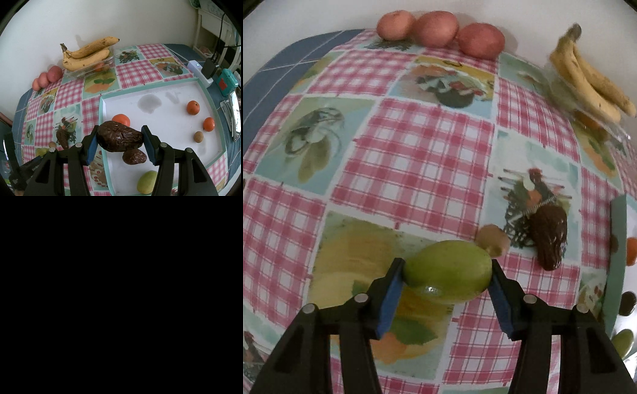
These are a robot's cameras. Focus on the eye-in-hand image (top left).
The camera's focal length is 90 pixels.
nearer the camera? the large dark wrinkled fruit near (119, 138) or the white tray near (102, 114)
large dark wrinkled fruit
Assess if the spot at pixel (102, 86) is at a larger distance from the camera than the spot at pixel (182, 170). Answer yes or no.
yes
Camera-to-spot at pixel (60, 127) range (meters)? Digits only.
0.230
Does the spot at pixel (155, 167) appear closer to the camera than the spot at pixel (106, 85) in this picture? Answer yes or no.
yes
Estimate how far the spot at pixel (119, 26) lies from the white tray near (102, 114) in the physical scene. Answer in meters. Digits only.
0.364
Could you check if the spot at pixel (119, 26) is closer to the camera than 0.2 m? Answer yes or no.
no
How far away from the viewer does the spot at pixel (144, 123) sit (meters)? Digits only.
0.195
